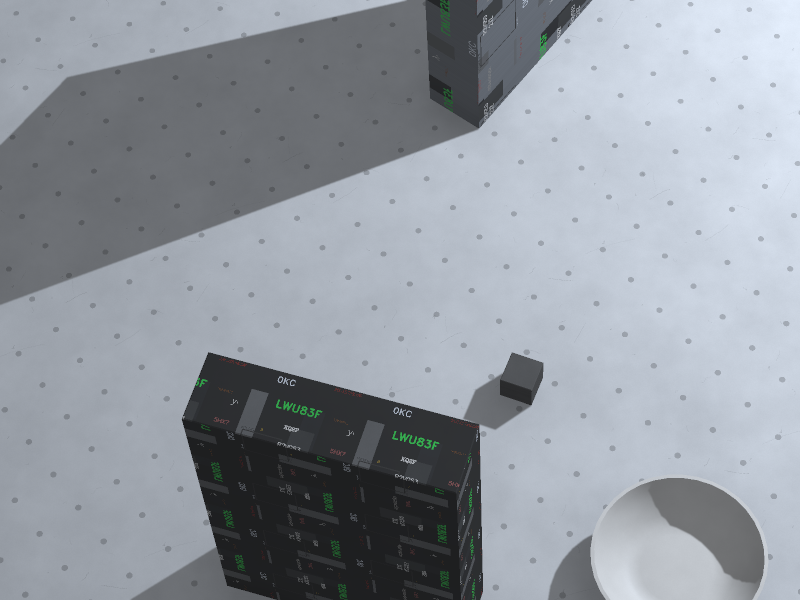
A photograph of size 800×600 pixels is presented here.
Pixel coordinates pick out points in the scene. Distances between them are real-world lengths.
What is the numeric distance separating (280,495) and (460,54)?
0.502 meters

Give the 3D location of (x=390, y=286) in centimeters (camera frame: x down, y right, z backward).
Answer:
(-1.2, -0.8, -204.5)

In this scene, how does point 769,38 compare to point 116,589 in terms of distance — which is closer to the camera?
point 116,589

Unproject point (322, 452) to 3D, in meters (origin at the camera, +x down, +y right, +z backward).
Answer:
(0.106, -0.054, -1.627)

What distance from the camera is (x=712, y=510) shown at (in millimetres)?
1914

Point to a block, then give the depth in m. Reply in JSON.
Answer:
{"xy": [521, 378], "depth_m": 1.965}

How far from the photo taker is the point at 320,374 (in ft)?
6.581

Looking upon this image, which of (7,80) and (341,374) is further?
(7,80)

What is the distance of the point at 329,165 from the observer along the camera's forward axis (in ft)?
6.915

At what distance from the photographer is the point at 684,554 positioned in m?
1.909

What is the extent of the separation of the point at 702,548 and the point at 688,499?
0.135ft

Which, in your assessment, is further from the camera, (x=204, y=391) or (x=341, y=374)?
(x=341, y=374)

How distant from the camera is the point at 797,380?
1.985m

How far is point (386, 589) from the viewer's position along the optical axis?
1809 mm

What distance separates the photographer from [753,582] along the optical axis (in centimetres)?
187.4

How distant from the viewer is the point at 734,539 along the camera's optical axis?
1904 millimetres

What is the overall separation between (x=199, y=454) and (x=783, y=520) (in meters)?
0.518

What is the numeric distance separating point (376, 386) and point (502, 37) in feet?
1.063
